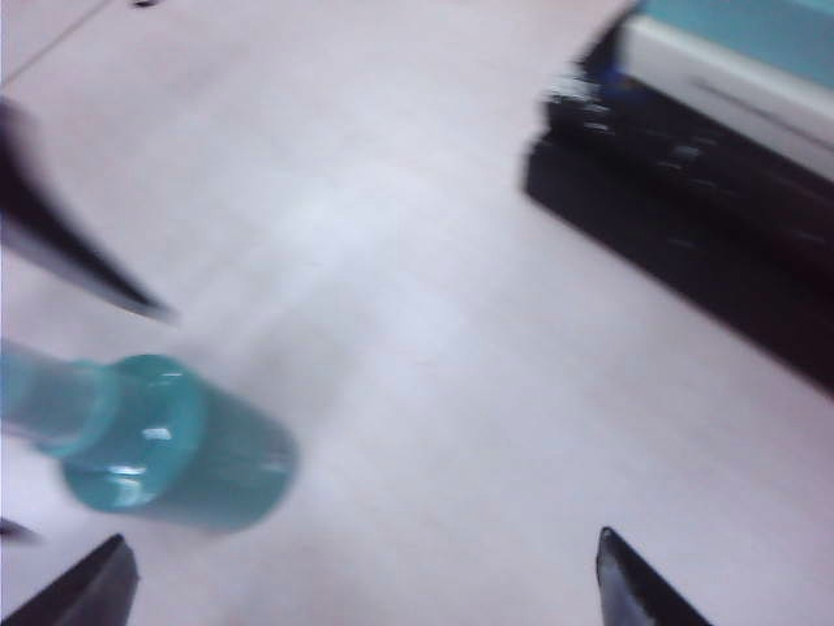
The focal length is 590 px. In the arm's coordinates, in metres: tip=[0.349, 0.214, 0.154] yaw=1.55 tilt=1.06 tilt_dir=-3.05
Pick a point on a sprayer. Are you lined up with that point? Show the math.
Sprayer: pixel (176, 450)
Spot straight below the gripper: (472, 591)
Offset right in the picture ≈ -0.077 m
Offset up in the picture ≈ 0.032 m
Picture right, in the arm's axes = (cos(yaw), sin(yaw)) = (cos(1.55), sin(1.55)) = (0.021, 1.000)
Picture up, in the arm's axes = (-sin(yaw), cos(yaw)) = (-1.000, 0.021)
Move = offset right × picture right + offset up × picture up = -0.077 × (0.021, 1.000) + 0.032 × (-1.000, 0.021) = (-0.034, -0.076) m
Target = tip + move = (0.349, 0.214) + (-0.034, -0.076) = (0.315, 0.138) m
Length of the move = √((-0.034)² + (-0.076)²) = 0.083 m
Lined up (within 0.02 m)? 0.083 ≥ 0.02, so no
